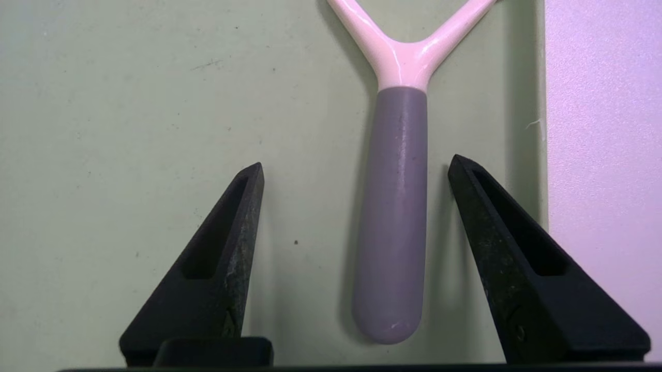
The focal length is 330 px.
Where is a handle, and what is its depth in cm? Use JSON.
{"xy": [399, 127], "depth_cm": 11.3}
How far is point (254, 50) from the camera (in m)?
0.15
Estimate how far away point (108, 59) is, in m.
0.16
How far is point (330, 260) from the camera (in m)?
0.14
